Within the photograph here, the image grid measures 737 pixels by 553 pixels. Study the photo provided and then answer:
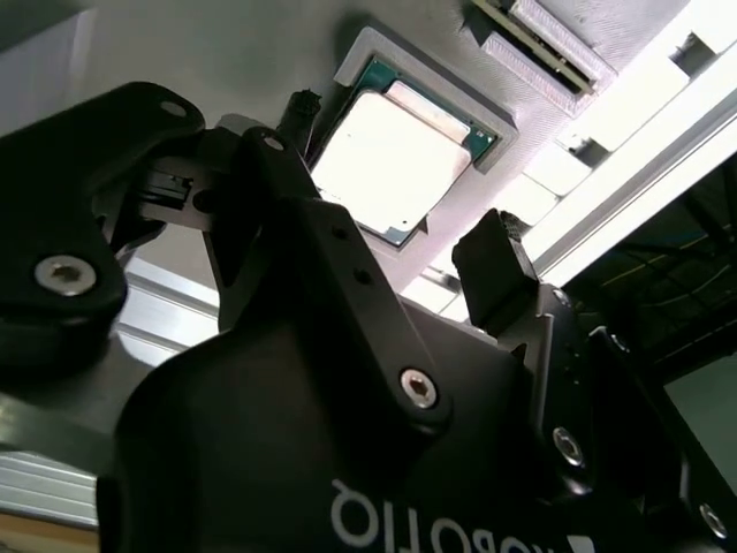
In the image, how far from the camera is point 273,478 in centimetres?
5.7

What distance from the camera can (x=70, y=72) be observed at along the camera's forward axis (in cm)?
13.9

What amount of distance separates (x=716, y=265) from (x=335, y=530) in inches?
61.22

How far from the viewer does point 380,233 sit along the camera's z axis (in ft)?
0.555

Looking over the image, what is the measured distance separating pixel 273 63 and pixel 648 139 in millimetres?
133

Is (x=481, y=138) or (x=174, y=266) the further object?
(x=174, y=266)

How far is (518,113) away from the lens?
0.149 m

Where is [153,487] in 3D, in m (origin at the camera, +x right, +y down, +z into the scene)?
(-0.025, 0.025, 0.052)

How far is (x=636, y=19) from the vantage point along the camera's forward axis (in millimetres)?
130

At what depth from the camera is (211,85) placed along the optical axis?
0.482ft

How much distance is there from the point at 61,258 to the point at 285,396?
3.6 cm

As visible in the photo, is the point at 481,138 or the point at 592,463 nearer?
the point at 592,463

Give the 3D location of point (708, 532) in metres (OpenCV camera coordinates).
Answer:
(0.062, 0.046, 0.081)

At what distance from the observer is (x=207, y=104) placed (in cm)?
15.1

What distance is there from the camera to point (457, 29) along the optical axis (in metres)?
0.133

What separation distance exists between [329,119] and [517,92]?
0.061m

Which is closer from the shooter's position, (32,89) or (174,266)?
(32,89)

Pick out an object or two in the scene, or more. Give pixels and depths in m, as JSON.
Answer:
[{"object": "cpu", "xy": [397, 161], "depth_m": 0.151}]
